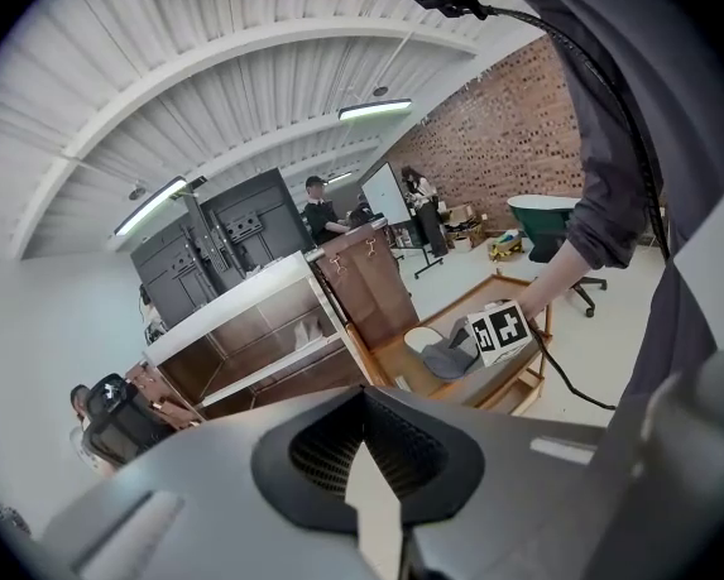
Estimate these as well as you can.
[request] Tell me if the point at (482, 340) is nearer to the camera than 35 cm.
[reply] Yes.
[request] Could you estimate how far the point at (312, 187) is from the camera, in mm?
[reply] Approximately 2109 mm.
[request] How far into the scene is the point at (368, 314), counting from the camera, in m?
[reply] Approximately 0.695 m.
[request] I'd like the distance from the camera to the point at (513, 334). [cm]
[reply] Approximately 23.5 cm.
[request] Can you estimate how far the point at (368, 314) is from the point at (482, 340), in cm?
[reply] Approximately 45.4 cm.
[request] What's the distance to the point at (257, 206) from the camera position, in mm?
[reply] Approximately 1089 mm.
